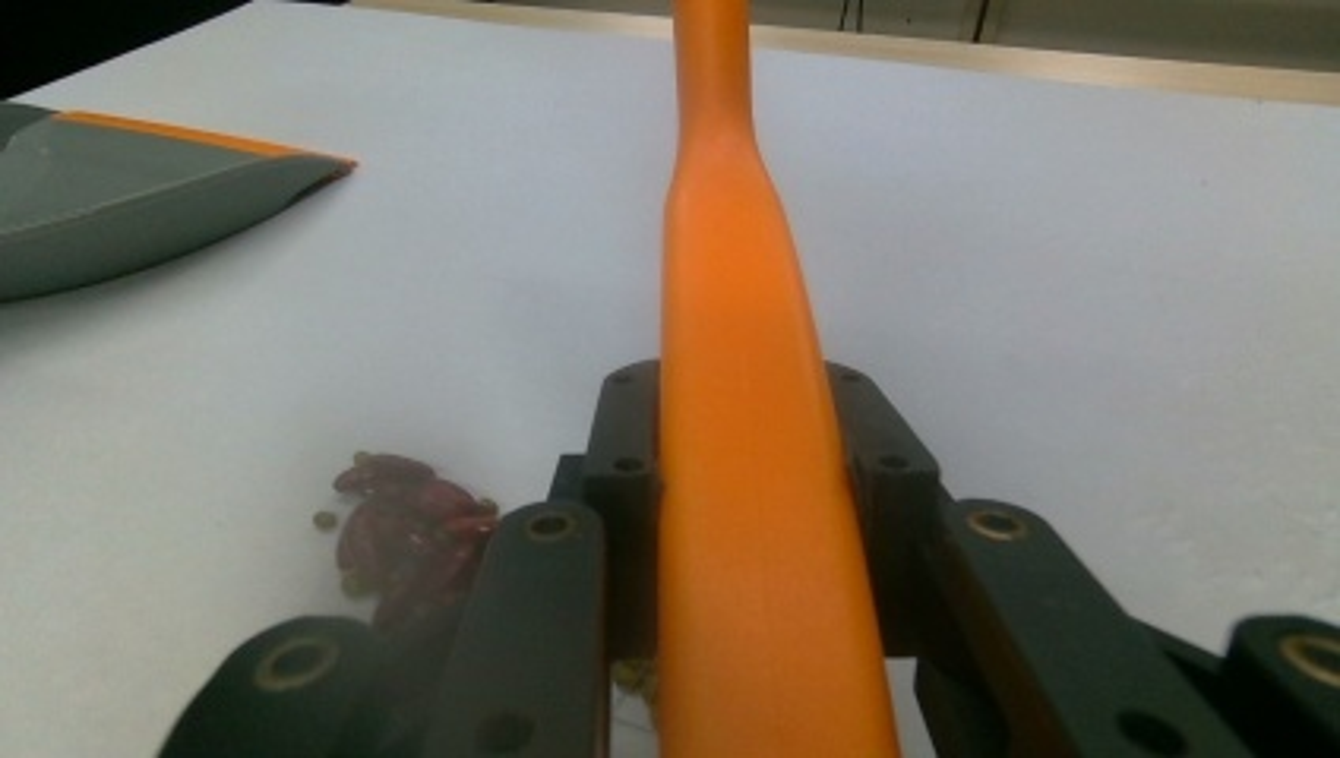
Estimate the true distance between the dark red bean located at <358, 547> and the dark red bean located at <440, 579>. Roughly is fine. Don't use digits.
two centimetres
